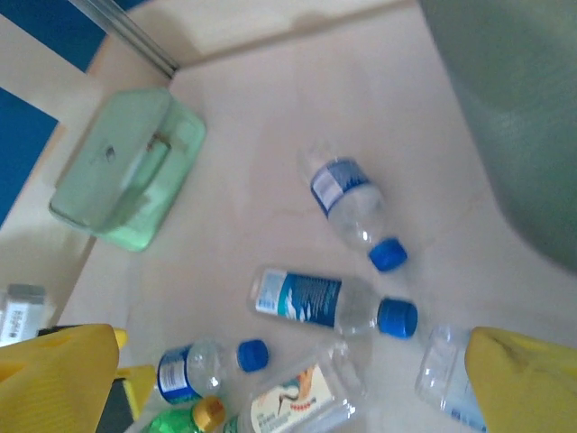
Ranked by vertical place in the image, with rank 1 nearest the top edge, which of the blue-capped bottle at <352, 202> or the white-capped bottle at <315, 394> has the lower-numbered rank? The blue-capped bottle
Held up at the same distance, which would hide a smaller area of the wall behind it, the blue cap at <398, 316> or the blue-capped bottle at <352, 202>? The blue cap
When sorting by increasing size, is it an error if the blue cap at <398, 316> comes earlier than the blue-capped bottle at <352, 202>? No
